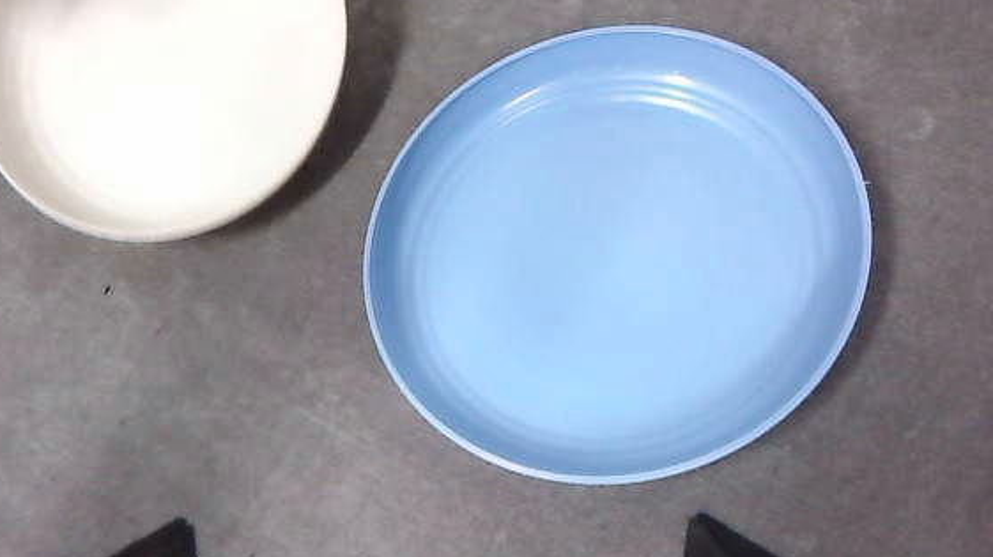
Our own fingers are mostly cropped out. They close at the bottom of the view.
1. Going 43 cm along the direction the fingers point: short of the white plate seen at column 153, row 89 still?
No
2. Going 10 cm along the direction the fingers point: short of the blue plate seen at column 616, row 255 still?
Yes
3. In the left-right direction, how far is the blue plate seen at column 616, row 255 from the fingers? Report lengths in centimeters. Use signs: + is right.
7.5
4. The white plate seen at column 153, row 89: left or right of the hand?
left
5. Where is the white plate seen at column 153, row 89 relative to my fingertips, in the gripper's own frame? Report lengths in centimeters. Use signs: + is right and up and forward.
(-15.2, 4.8, 34.2)
